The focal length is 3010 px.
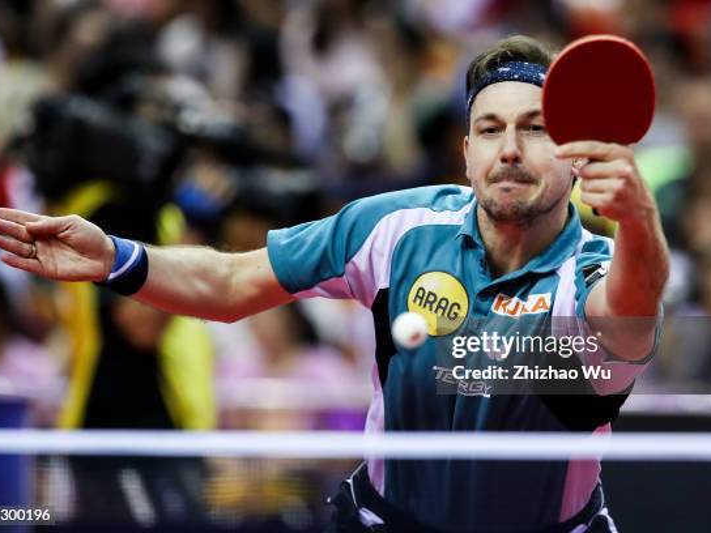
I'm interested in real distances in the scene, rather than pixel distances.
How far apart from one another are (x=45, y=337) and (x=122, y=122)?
10.7ft

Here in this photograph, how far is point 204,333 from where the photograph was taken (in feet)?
49.7

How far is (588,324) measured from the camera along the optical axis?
739 cm

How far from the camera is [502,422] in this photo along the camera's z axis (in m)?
7.73

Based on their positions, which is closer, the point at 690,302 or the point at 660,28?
the point at 690,302

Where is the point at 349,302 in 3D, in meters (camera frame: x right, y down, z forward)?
(-0.03, 0.20, 17.05)

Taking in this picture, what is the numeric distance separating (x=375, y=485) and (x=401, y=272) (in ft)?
1.90

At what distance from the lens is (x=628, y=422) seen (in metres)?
9.65

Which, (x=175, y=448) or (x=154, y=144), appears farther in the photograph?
(x=154, y=144)

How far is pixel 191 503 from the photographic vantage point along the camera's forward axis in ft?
27.6

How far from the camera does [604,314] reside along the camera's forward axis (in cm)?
717

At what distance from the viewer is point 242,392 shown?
1410 centimetres

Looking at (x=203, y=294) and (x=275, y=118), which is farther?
(x=275, y=118)

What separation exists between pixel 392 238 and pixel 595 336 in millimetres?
960

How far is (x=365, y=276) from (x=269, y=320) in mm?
7677

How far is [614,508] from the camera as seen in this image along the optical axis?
797 cm

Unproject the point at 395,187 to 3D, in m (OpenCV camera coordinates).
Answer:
(0.25, -0.49, 18.50)

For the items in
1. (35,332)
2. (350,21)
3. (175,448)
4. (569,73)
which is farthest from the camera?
(350,21)

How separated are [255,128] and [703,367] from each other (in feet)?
25.8

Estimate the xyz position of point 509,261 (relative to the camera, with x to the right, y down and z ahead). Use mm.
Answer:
(412, -12, 8069)

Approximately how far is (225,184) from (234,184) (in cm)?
11

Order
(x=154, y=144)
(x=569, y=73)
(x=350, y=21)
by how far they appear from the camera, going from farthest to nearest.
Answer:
(x=350, y=21) > (x=154, y=144) > (x=569, y=73)

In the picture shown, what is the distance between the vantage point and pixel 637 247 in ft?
22.2
